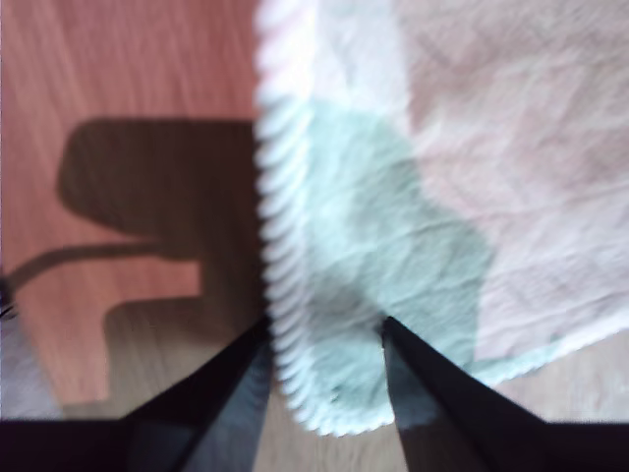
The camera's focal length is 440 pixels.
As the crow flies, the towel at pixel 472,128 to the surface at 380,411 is 9.5 centimetres.
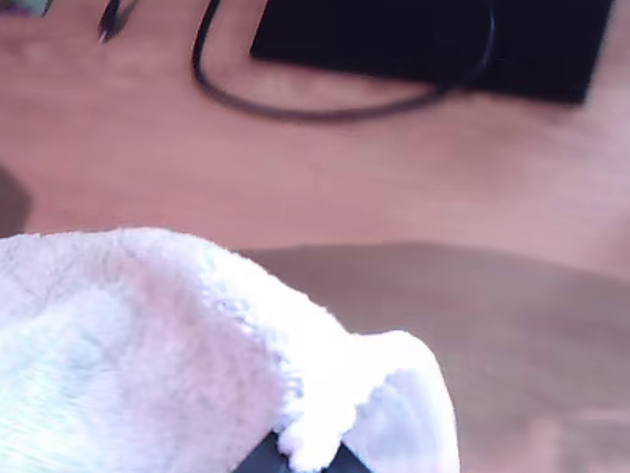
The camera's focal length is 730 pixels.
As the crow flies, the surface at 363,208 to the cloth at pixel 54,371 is 22.6 centimetres.
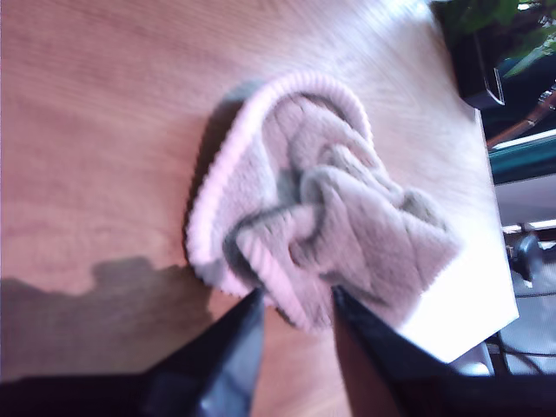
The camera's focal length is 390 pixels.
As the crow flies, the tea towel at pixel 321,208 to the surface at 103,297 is 10.0 centimetres.
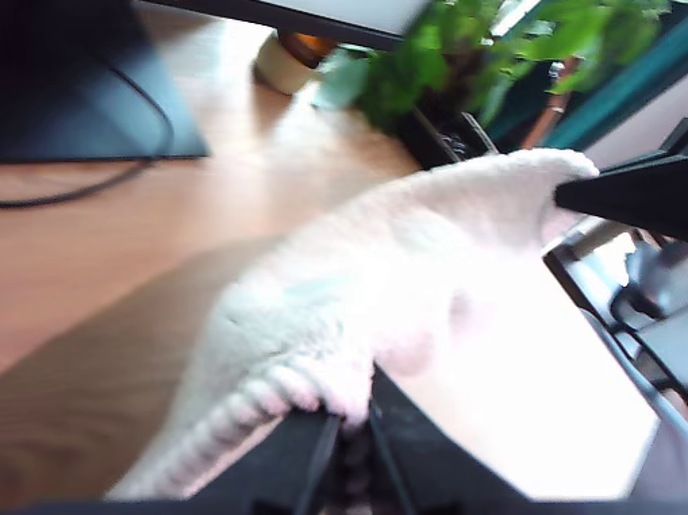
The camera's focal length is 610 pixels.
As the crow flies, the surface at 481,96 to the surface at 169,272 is 44.7 centimetres.
